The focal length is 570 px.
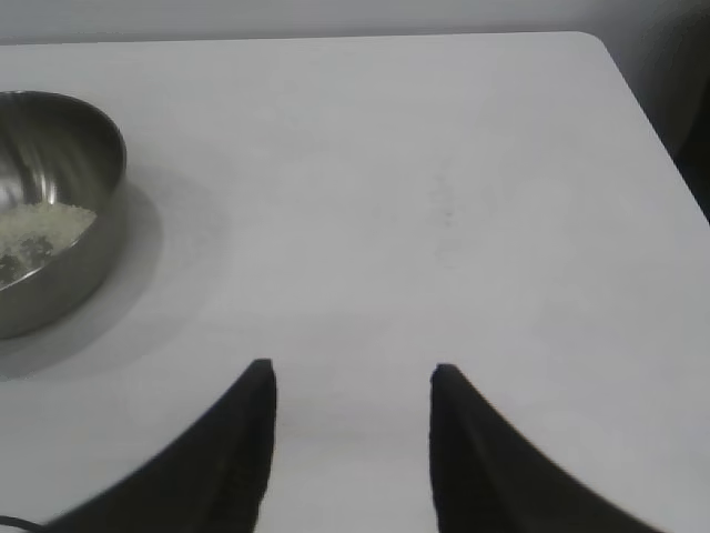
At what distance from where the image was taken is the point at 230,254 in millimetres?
334

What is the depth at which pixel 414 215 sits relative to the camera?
0.35m

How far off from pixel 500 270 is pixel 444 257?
3.3 centimetres

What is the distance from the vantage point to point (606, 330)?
297 millimetres

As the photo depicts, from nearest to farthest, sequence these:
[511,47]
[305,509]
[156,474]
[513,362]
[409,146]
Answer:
1. [156,474]
2. [305,509]
3. [513,362]
4. [409,146]
5. [511,47]

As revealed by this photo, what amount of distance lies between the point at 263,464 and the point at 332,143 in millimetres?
315

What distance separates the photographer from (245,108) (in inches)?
16.88

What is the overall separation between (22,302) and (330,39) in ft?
1.10

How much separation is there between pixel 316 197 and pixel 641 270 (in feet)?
0.64

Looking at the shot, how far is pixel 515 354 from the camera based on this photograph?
28.8cm

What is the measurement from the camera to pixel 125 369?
28.6 cm

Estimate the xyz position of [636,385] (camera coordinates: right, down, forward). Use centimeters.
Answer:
(13.3, 6.3, 27.6)

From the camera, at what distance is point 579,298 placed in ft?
1.02

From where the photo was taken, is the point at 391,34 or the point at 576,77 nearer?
the point at 576,77

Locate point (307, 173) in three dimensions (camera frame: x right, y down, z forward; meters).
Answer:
(-0.034, -0.054, 0.380)

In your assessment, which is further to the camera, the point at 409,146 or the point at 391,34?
the point at 391,34

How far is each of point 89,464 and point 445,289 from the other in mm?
193

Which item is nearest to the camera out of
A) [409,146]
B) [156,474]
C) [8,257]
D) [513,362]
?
[156,474]

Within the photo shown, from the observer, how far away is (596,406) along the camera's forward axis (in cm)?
27.0

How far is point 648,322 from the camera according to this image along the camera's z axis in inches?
11.80

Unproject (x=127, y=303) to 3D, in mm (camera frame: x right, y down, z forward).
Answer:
(-126, 27, 313)

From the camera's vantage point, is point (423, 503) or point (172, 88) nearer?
point (423, 503)
